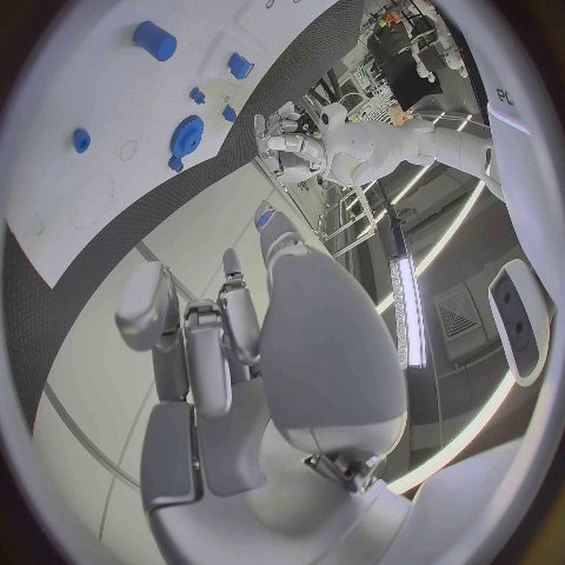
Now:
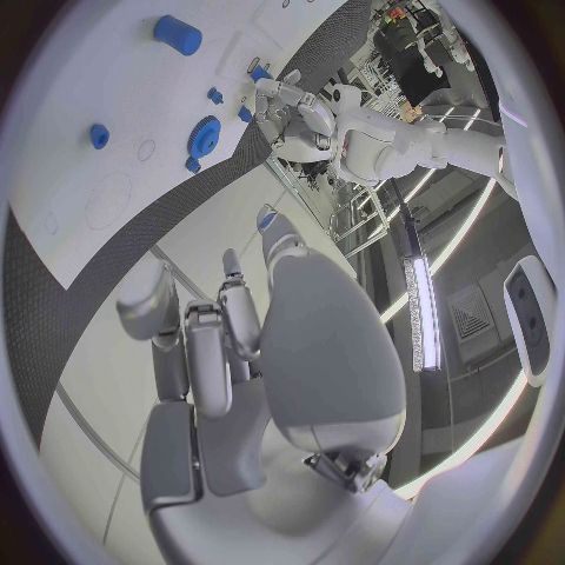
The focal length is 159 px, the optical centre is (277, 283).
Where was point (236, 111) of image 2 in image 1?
[219, 110]
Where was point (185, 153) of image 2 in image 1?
[167, 153]
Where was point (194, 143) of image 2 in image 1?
[177, 142]
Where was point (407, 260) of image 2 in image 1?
[393, 260]
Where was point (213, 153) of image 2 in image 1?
[196, 152]
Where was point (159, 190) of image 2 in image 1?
[142, 189]
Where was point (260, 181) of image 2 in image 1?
[248, 179]
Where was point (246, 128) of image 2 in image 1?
[231, 127]
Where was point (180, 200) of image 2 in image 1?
[164, 198]
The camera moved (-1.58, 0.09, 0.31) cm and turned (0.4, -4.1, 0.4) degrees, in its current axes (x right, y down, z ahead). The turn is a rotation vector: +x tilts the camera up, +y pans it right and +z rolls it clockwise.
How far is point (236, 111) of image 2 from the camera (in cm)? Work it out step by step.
Same point in image 1: (219, 110)
Lens distortion: too large to triangulate
Estimated depth ≈ 22.0 cm
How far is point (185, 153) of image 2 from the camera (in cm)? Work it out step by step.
Same point in image 1: (167, 153)
Lens distortion: too large to triangulate
Estimated depth ≈ 19.6 cm
